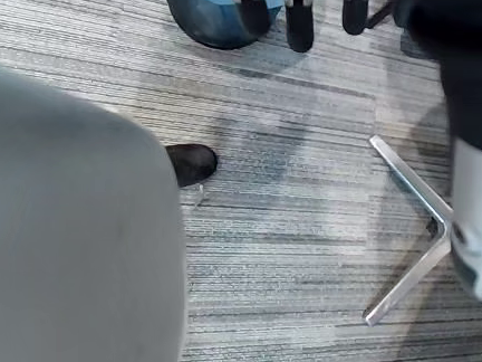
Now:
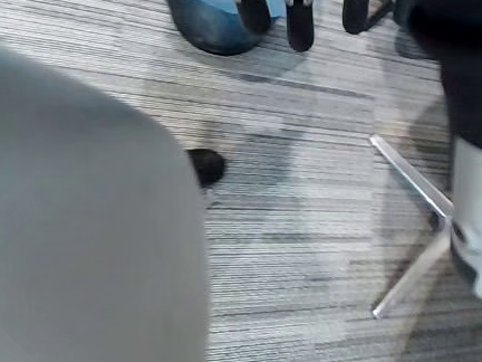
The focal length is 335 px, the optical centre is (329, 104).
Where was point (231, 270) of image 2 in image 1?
[220, 270]
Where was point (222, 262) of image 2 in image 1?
[211, 260]
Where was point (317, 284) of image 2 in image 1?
[308, 287]
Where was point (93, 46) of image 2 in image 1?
[89, 36]
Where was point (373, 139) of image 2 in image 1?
[373, 139]
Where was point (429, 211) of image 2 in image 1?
[427, 216]
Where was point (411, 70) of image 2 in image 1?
[414, 70]
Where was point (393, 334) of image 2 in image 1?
[384, 341]
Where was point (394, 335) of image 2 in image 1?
[385, 343]
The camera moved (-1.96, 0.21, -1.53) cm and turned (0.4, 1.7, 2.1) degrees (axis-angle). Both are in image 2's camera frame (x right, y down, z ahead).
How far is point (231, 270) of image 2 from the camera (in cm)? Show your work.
In image 1: (220, 270)
Lens distortion: small
With the camera's turn undone = (220, 270) rotated by (-0.4, -1.7, -2.1) degrees = (215, 279)
Shift in x = 215 - 231 = -16 px
Pixels from centre = 215 - 329 = -114 px
Depth = (focal length · move right - pixels from centre · move ahead) / shift = (335 · (-1.96) - (-114) · (-1.53)) / (-16) = (-656.6 - 174.42) / (-16) = -831.02 / (-16) = 51.9 cm
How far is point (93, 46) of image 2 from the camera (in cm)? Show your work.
In image 1: (89, 36)
Lens distortion: small
With the camera's turn undone = (89, 36) rotated by (-0.4, -1.7, -2.1) degrees = (72, 46)
Shift in x = 72 - 93 = -21 px
Pixels from centre = 72 - 329 = -257 px
Depth = (focal length · move right - pixels from centre · move ahead) / shift = (335 · (-1.96) - (-257) · (-1.53)) / (-21) = (-656.6 - 393.21) / (-21) = -1049.81 / (-21) = 50.0 cm
